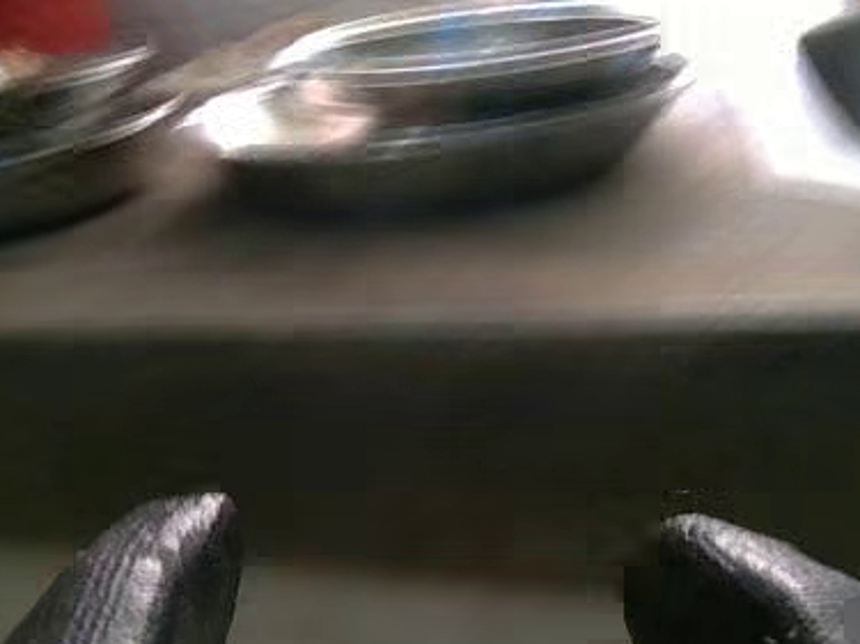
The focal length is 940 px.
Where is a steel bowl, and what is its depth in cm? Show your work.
Pixel: (574, 56)
Edge pixels: (300, 77), (658, 40)
Size in pixels = √((658 - 300)² + (77 - 40)²) = 360 px
Real size ≈ 11.4 cm
Depth = focal length × real size / size in pixels = 940 × 11.4 / 360 = 29.8 cm
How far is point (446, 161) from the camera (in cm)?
27.5
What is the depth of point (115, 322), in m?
0.260
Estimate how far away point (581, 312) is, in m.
0.224
